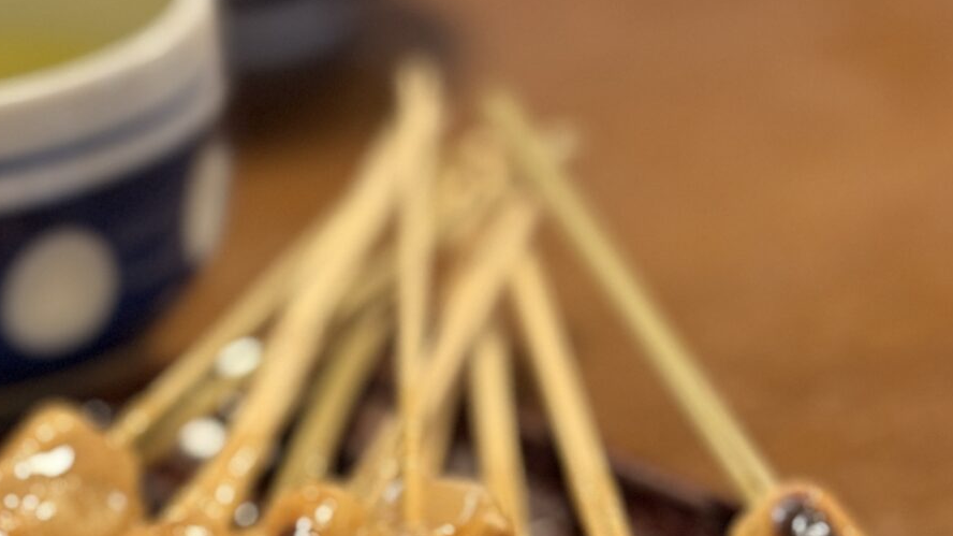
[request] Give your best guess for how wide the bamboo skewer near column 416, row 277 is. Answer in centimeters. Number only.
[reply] 0.4
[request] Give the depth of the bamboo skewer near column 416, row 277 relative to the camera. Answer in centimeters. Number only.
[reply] 45.6
